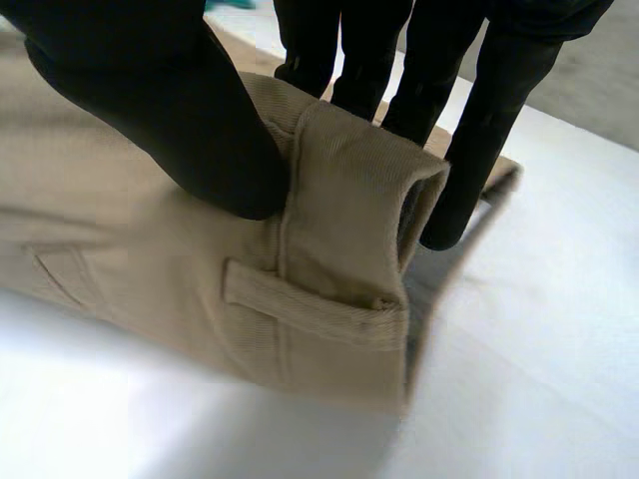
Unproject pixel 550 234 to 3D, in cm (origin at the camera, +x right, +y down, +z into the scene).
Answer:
(18.4, -0.2, 30.6)

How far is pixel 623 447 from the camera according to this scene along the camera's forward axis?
0.177 m

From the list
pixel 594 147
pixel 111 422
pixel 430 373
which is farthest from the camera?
pixel 594 147

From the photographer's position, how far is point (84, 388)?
6.25 inches

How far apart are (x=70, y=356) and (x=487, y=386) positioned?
18.9 cm

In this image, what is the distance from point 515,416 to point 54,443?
0.628 feet

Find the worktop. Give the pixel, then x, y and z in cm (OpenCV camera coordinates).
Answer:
(519,379), at (10.1, 7.1, 19.4)

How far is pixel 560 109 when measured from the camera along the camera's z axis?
603 mm

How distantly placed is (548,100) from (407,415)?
61.6 centimetres

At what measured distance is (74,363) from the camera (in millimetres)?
165

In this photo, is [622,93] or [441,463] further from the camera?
[622,93]

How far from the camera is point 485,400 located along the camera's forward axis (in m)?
0.181

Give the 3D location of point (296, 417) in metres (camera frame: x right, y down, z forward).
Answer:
(-0.008, 0.076, 0.164)

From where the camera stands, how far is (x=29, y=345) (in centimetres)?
16.7

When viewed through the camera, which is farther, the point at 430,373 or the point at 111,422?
the point at 430,373

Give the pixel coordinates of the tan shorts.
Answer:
[151, 259]

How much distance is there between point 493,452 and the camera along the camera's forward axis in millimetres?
164

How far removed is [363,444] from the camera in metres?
0.160

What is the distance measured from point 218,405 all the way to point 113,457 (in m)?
0.041
